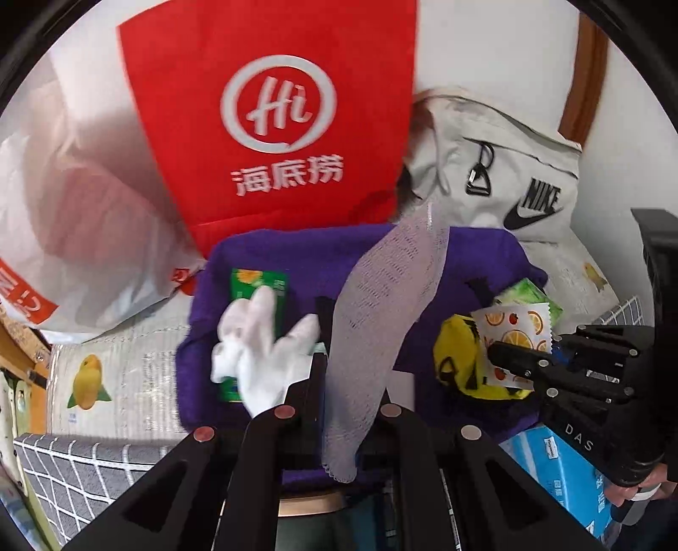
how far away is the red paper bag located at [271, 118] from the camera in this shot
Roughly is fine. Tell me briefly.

162 millimeters.

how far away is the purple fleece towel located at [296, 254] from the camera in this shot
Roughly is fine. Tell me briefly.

247 millimeters.

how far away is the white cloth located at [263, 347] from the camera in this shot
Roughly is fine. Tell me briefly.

161 millimeters.

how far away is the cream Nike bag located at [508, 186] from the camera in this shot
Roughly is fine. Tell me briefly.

233 millimeters.

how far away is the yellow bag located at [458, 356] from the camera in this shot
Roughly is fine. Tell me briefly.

179 millimeters.

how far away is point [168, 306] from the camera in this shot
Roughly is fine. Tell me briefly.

235 millimeters.

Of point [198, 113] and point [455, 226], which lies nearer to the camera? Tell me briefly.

Point [198, 113] is closer to the camera.

